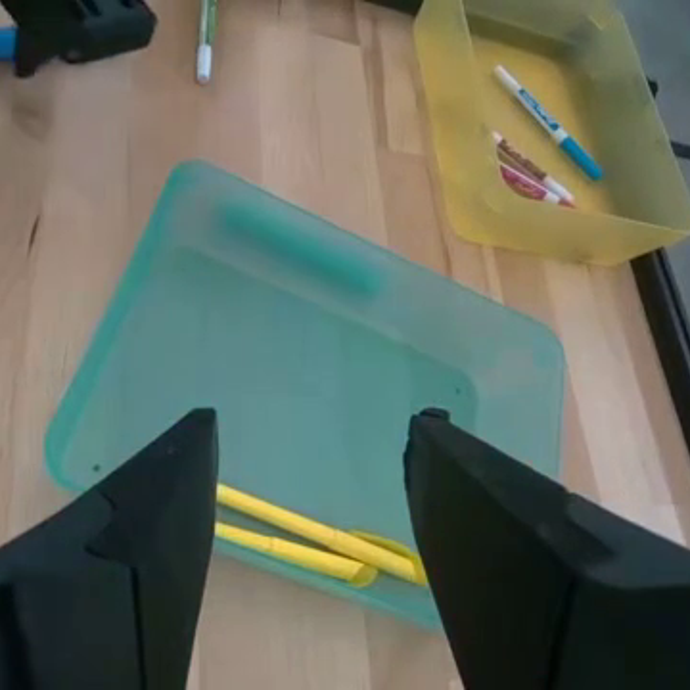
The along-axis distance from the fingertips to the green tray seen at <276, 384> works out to 24.4cm.
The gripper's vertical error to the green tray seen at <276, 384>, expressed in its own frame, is 10.0cm down.
